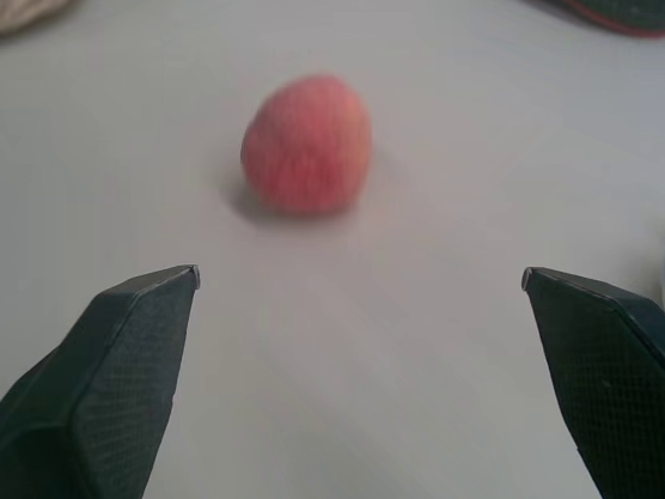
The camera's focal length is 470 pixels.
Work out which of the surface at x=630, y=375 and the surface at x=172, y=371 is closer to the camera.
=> The surface at x=630, y=375
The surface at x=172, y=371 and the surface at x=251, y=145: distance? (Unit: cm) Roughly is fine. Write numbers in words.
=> Fifteen centimetres
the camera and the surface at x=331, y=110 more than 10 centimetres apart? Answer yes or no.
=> Yes
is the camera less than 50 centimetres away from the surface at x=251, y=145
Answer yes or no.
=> Yes
